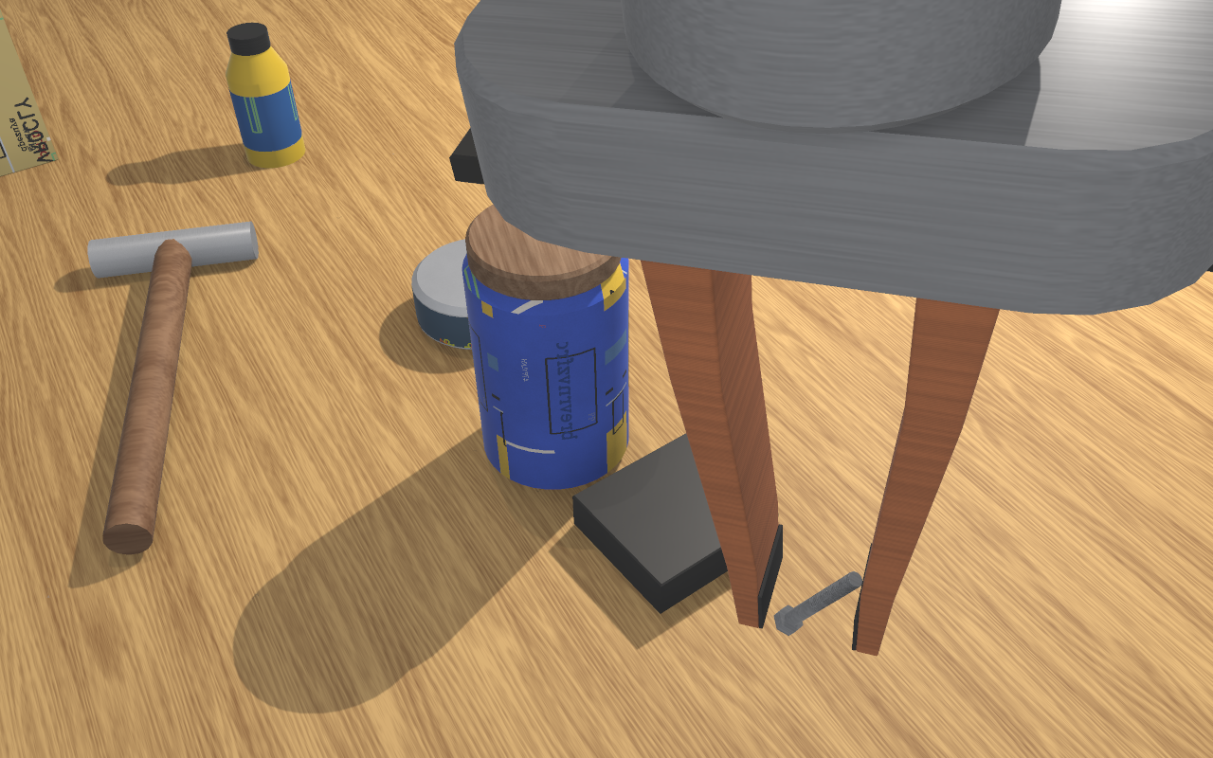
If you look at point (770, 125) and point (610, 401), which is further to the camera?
point (610, 401)

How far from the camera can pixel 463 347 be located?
721mm

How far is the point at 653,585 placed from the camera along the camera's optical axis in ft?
1.837

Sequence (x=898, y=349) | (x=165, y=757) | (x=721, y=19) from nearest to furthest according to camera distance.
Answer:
(x=721, y=19) < (x=165, y=757) < (x=898, y=349)

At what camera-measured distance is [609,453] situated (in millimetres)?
627

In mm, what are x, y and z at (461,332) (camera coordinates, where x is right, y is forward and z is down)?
(-92, 712, -30)

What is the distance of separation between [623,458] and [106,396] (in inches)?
12.89

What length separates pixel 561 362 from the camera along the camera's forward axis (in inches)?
22.22

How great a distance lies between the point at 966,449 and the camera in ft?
2.142

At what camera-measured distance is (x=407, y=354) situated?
0.724m

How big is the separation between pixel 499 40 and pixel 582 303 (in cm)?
37.9

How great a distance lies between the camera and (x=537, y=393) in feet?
1.896

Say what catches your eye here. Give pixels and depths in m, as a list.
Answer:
- bolt [813, 604]: 0.271 m
- bottle [262, 99]: 0.860 m

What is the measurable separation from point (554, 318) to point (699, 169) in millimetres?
394

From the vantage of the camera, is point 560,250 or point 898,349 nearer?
point 560,250

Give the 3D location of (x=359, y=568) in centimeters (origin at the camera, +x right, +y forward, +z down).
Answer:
(-13.1, 59.4, 10.1)

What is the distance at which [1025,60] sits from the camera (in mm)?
141

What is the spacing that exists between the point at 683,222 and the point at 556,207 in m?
0.020
